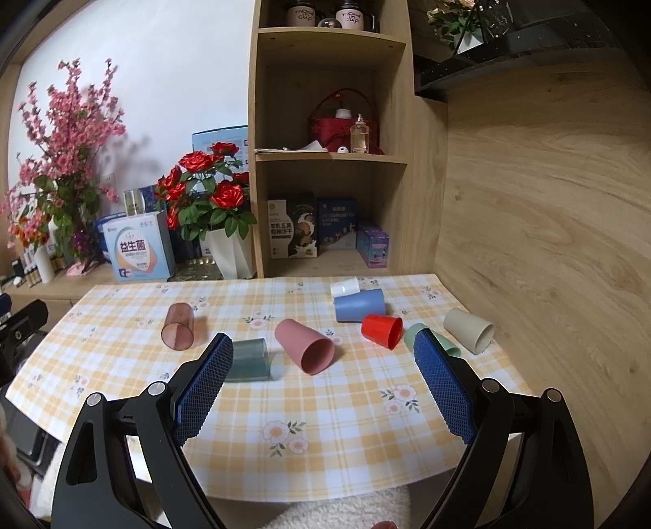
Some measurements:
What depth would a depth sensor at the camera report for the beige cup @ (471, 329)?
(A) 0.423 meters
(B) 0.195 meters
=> A
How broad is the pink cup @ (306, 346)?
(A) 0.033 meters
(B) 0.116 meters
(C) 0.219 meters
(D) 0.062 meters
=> D
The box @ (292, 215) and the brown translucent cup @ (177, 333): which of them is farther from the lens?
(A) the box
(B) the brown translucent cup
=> A
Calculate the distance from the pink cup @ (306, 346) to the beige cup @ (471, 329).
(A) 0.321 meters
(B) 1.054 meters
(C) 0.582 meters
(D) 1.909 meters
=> A
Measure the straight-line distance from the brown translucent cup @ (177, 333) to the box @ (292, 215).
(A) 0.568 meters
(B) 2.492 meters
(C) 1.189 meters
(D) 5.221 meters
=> A
